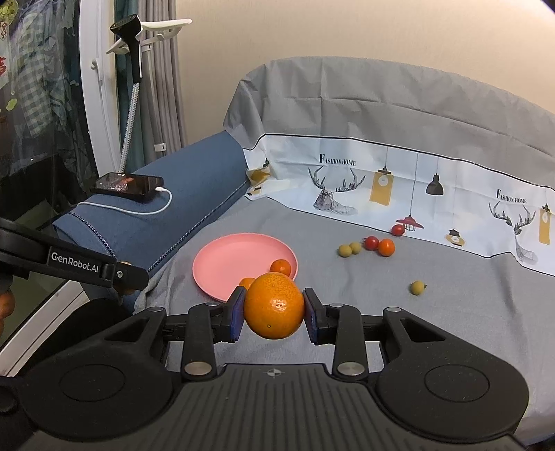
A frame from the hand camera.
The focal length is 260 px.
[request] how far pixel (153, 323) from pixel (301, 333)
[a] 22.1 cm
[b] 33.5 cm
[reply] [b] 33.5 cm
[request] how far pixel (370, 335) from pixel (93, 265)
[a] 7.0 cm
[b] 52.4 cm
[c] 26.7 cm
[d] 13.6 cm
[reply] [d] 13.6 cm
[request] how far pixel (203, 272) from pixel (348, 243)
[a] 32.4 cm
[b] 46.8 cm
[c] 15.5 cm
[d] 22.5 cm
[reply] [a] 32.4 cm
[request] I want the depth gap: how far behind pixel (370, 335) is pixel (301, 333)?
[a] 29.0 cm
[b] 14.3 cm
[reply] [a] 29.0 cm
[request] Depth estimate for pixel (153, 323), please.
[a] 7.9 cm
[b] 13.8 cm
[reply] [a] 7.9 cm
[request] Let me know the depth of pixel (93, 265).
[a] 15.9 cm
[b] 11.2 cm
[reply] [b] 11.2 cm
